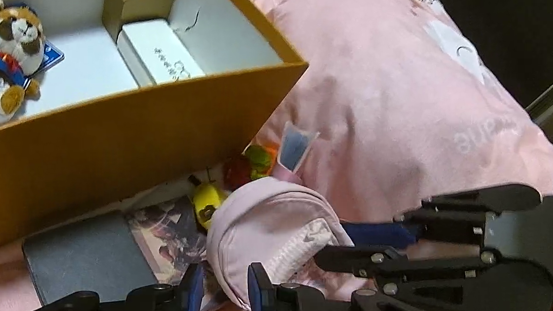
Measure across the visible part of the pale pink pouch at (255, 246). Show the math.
True size ≈ 9.0 cm
Endpoints: (206, 254), (345, 232)
Size in pixels = √((345 − 206)² + (254 − 232)²) = 141 px
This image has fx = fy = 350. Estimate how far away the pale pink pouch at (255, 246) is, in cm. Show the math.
Depth = focal length × true size ÷ size in pixels = 350 × 9.0 ÷ 141 = 22.3 cm
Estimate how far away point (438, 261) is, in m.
0.148
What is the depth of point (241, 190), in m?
0.205
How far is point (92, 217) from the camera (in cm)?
21.7
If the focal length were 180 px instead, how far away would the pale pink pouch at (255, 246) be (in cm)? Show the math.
Depth = focal length × true size ÷ size in pixels = 180 × 9.0 ÷ 141 = 11.5 cm
